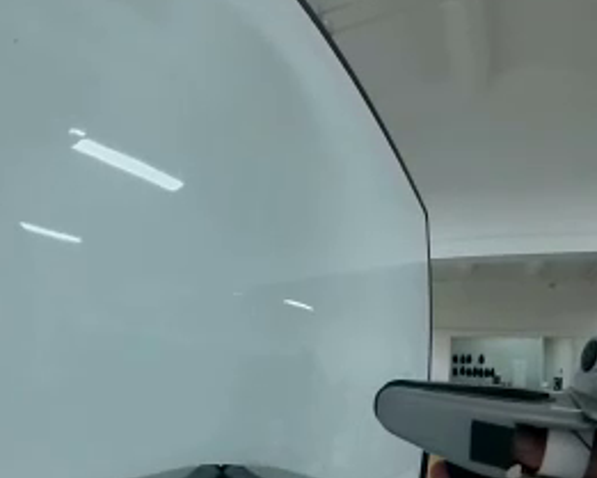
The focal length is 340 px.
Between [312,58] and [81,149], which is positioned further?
[312,58]

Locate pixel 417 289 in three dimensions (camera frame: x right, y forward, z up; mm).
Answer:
(249, 712, -100)

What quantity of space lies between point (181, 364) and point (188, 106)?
146mm

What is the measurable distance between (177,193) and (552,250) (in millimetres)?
2954

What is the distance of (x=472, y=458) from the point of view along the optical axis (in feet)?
0.455

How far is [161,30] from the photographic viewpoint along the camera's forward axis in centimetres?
17.9

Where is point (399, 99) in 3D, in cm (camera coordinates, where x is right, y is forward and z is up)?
(73.7, 248.8, 100.9)

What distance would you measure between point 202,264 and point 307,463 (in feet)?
0.666

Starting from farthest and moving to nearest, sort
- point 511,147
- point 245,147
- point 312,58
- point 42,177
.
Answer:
point 511,147
point 312,58
point 245,147
point 42,177

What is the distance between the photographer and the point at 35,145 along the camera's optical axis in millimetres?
110

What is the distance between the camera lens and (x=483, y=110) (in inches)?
94.87

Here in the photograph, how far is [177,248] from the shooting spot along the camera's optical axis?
16.9 centimetres

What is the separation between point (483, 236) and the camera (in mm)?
2656

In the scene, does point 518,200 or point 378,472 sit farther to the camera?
point 518,200

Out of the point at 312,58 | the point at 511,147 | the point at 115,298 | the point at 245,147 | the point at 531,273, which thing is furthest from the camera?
the point at 531,273

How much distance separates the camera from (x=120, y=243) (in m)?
0.139

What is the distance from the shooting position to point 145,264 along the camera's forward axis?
0.149 m

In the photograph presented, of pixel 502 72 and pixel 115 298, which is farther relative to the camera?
pixel 502 72

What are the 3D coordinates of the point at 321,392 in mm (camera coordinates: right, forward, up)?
(24, 291, -136)

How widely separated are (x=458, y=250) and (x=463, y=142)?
0.816m

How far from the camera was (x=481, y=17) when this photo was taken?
1.894 metres

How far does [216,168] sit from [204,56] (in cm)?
7.8

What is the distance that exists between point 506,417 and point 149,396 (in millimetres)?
163
